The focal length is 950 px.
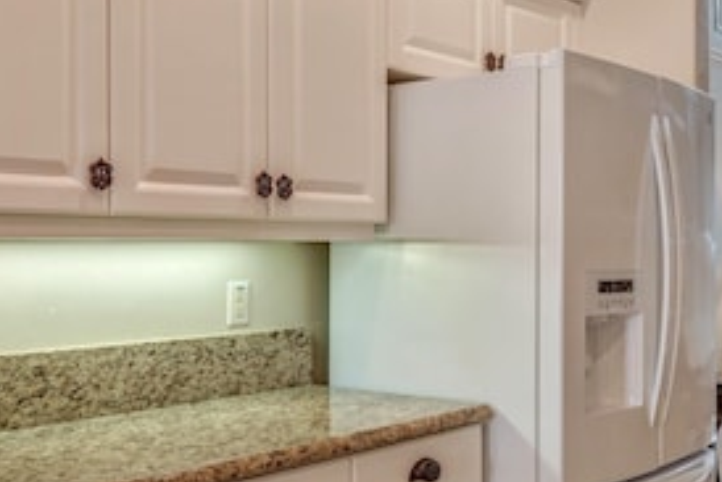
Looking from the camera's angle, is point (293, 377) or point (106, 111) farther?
point (293, 377)

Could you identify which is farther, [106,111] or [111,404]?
[111,404]

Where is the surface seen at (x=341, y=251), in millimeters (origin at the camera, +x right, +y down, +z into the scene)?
(-52, 30, 2685)

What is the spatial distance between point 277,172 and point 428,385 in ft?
2.29

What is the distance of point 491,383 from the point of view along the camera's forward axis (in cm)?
236

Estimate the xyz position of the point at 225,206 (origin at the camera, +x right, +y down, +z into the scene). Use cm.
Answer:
(-29, -7, 211)

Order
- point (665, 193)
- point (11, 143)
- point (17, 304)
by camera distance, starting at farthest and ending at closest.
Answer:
point (665, 193) > point (17, 304) > point (11, 143)

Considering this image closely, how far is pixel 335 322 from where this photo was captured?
2.70 metres

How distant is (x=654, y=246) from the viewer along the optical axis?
8.22 ft

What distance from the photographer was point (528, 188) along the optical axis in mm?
2290

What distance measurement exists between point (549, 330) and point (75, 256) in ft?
3.68

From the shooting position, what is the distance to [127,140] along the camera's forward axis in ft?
6.34

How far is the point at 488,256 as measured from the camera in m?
2.36

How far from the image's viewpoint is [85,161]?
1869 millimetres

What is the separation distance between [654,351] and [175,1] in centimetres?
149

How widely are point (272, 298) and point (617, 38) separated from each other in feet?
4.86

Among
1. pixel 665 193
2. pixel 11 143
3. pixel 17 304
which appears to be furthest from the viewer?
pixel 665 193

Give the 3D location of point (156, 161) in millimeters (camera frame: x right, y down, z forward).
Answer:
(-414, -161, 1978)

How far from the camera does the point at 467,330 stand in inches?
94.5

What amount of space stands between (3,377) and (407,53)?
128cm

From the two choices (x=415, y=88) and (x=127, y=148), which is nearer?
(x=127, y=148)

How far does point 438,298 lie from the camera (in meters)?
2.46

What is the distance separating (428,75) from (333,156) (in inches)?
17.7
